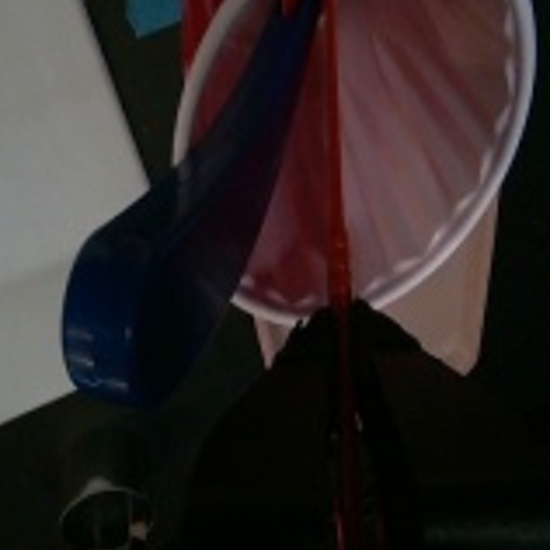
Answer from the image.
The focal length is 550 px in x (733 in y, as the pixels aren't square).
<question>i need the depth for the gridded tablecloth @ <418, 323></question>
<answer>This image doesn't seem to have a gridded tablecloth in it.</answer>
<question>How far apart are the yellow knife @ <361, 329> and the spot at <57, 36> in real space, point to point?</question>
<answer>No yellow knife in view, so I can't say.</answer>
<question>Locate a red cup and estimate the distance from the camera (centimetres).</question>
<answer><388, 106>, 18.8 centimeters</answer>
